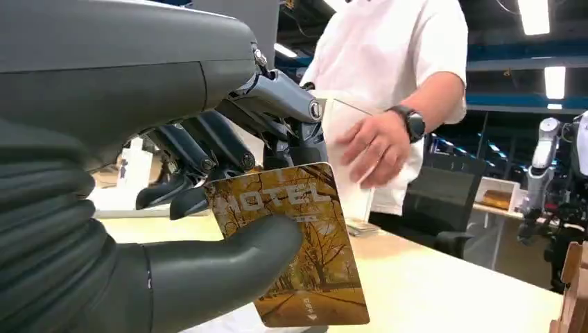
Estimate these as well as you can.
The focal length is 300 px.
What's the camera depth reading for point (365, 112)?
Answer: 0.590 metres
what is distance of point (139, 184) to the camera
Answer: 0.457 metres
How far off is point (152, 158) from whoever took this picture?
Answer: 0.486 metres
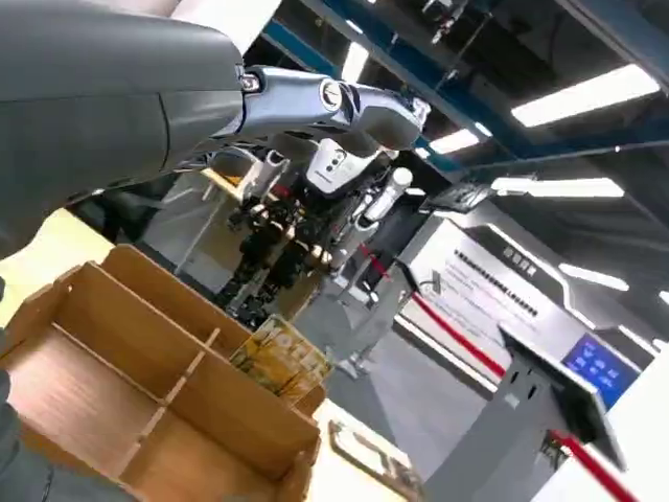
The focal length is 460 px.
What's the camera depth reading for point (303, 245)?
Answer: 2.479 metres
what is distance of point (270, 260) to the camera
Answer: 2.540 metres
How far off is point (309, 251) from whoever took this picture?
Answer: 2.499 metres
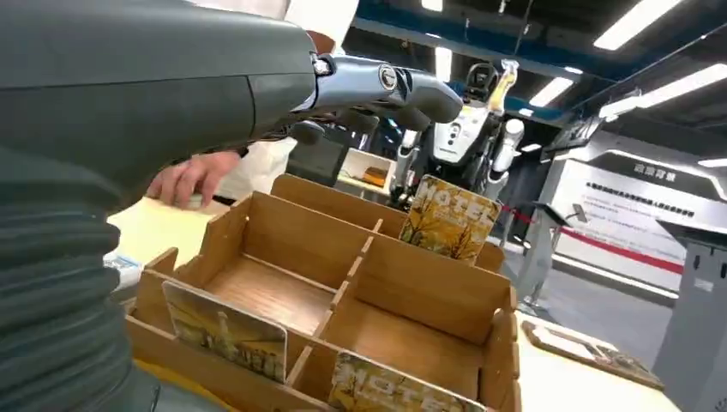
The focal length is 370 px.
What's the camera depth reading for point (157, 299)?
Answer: 0.193 metres
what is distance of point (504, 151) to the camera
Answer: 2.223 metres
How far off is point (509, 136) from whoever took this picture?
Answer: 2.235 metres
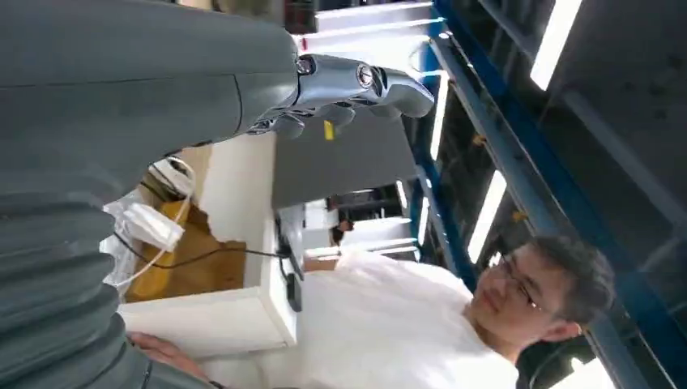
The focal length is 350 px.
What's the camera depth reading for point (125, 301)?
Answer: 0.538 metres
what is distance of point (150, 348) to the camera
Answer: 0.562 metres
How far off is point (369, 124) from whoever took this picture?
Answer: 0.674 metres
